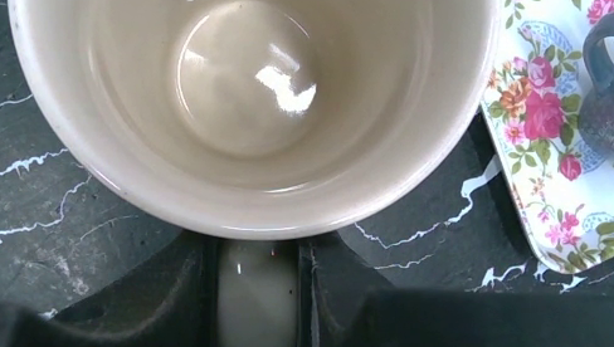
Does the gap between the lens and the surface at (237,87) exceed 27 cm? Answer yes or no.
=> no
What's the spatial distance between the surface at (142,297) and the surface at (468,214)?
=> 22.2 cm
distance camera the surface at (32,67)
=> 9.4 cm
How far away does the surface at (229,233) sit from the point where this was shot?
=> 10.1 cm
